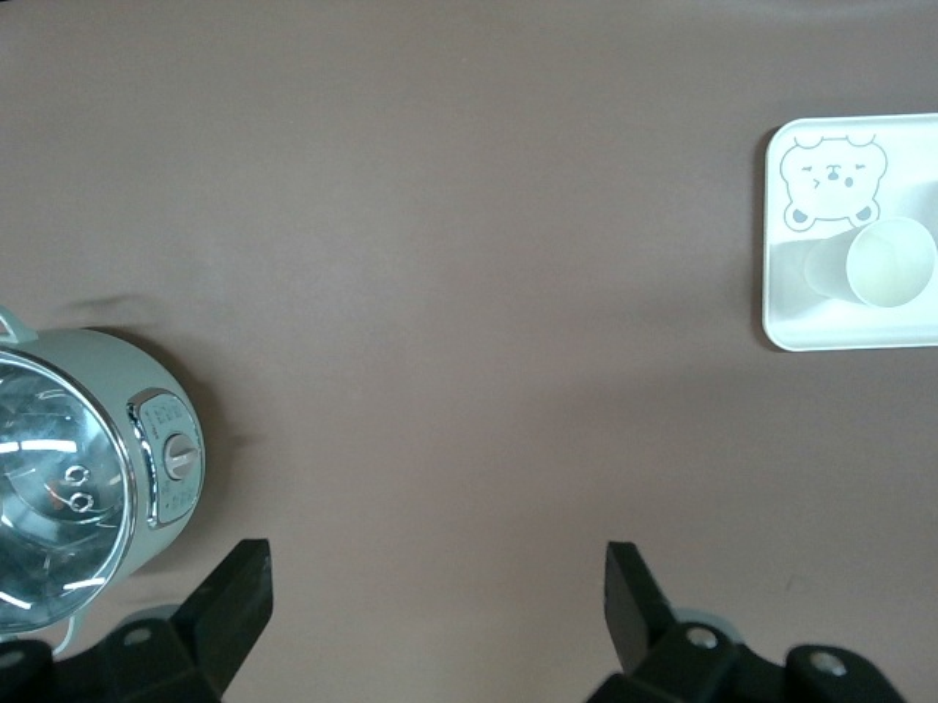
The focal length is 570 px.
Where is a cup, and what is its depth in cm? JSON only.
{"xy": [877, 264], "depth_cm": 47.9}
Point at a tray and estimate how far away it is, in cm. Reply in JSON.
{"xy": [842, 175], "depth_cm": 54.5}
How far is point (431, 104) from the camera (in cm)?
54.5
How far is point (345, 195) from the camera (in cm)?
55.5
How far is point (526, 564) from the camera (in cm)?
59.6
